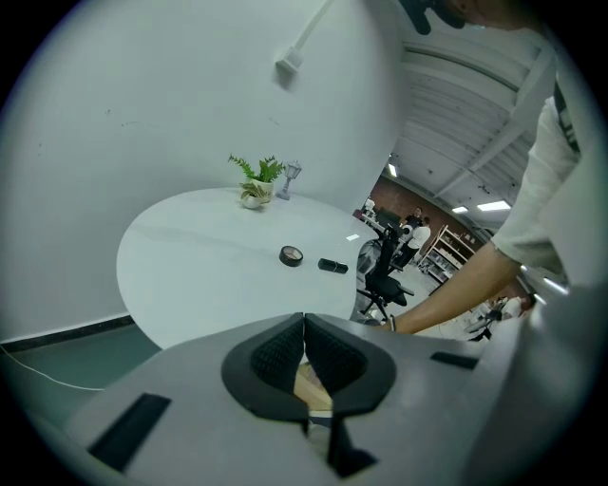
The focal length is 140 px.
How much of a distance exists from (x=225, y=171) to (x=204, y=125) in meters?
0.194

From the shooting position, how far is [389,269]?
1.946 metres

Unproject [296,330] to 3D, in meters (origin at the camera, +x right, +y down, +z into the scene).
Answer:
(-0.004, 0.063, 0.093)

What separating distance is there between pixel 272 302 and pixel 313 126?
0.863 metres

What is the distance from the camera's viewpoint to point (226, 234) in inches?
11.38

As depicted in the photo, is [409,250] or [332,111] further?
[409,250]

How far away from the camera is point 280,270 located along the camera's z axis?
10.64 inches

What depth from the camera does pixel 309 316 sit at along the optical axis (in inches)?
3.97

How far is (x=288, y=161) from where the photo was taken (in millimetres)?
705

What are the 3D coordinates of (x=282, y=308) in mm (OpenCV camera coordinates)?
(-30, 98, 201)

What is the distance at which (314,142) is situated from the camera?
29.12 inches

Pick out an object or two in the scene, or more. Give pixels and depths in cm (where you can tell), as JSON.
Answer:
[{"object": "short black tube", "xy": [332, 266], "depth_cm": 32.8}, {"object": "round compact", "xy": [291, 253], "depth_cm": 29.7}, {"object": "small potted plant", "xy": [256, 180]}]

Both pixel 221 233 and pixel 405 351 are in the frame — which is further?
pixel 221 233

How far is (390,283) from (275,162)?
1.853 meters

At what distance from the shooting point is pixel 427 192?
3812 millimetres

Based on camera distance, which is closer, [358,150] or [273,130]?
[273,130]

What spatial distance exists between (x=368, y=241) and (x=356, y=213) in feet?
4.913

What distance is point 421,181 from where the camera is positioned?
147.14 inches
